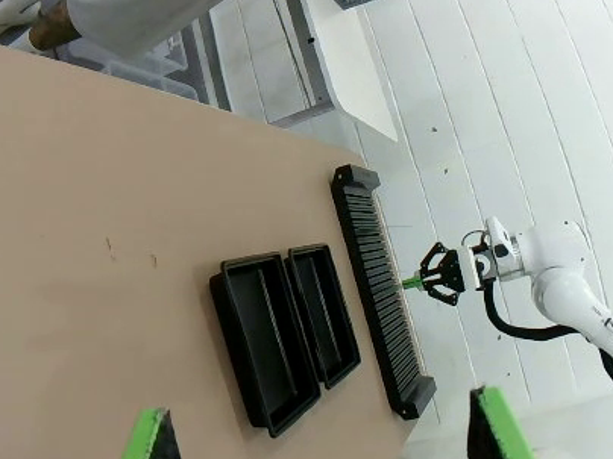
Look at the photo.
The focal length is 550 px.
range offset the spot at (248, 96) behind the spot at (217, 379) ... 6.4 ft.
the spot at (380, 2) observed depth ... 7.0 ft.
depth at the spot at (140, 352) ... 1.5 ft.
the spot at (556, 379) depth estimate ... 6.3 ft.
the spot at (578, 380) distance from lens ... 6.1 ft.
